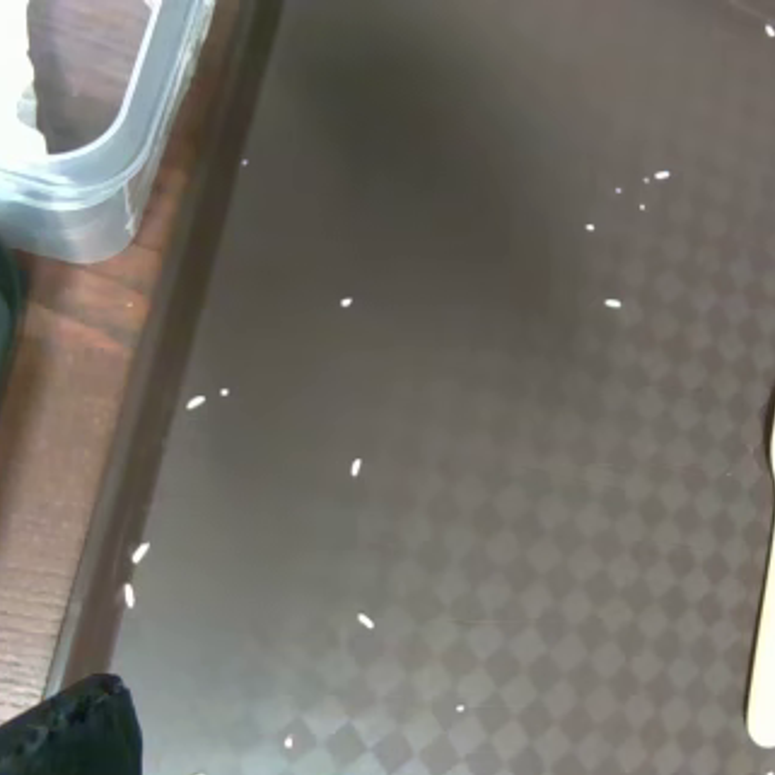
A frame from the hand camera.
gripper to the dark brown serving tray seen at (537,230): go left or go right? right
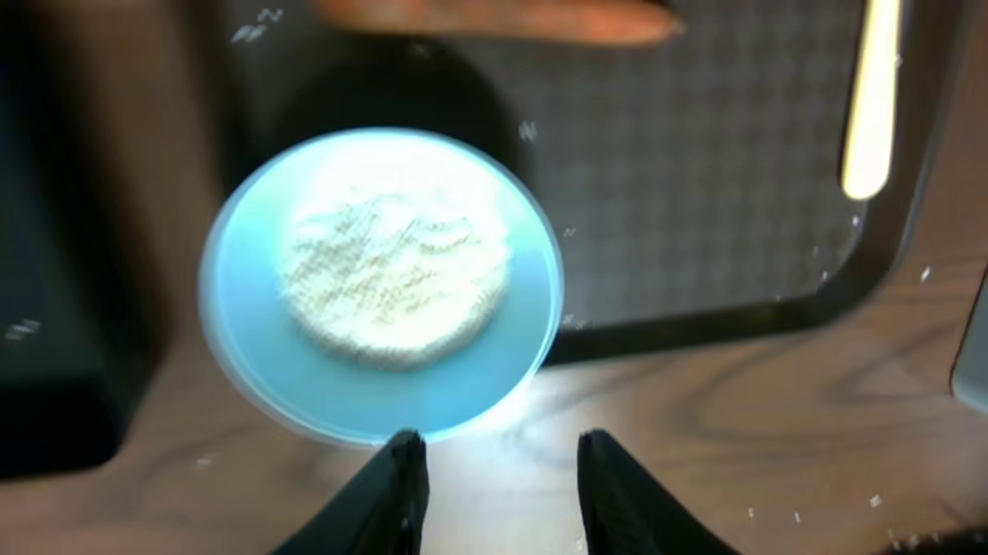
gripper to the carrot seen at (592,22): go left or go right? right
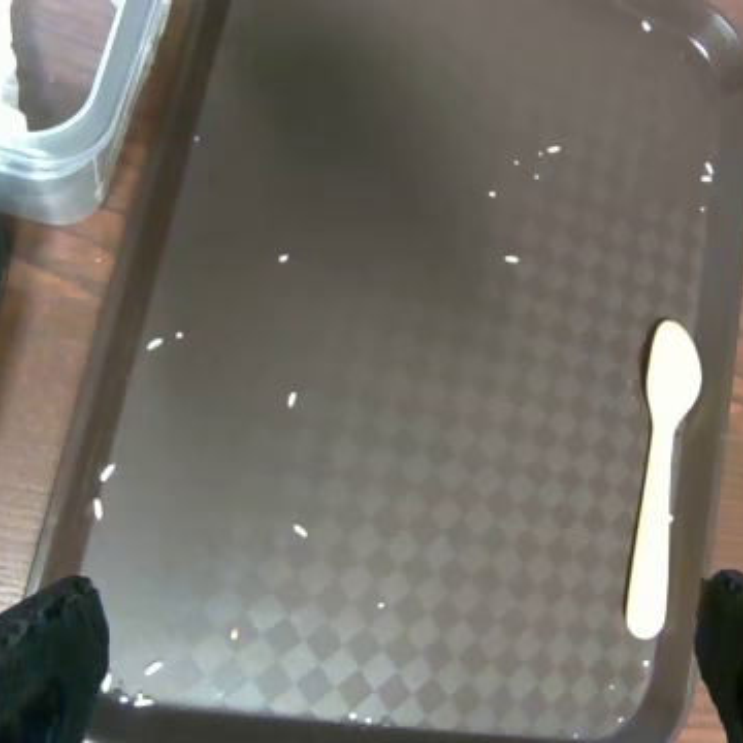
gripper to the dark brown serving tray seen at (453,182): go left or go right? right
